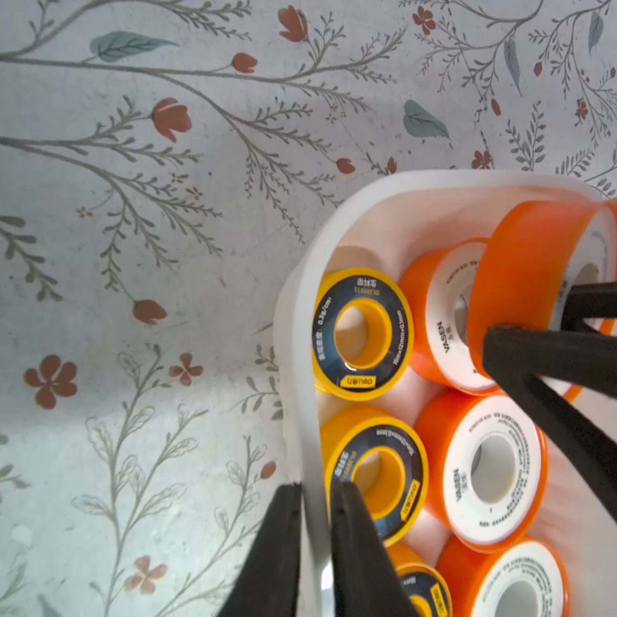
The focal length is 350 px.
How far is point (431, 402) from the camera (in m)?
0.174
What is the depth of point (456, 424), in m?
0.158
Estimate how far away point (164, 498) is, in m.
0.141
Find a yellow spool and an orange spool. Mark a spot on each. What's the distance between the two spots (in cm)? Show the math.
Yellow spool: pixel (364, 433), depth ≈ 14.4 cm
Orange spool: pixel (552, 242), depth ≈ 10.7 cm
Offset in the image plane ≈ 8.7 cm
Depth offset = 14.4 - 10.7 = 3.7 cm
Distance = sqrt(offset in the image plane^2 + depth offset^2) = sqrt(8.7^2 + 3.7^2) = 9.5 cm
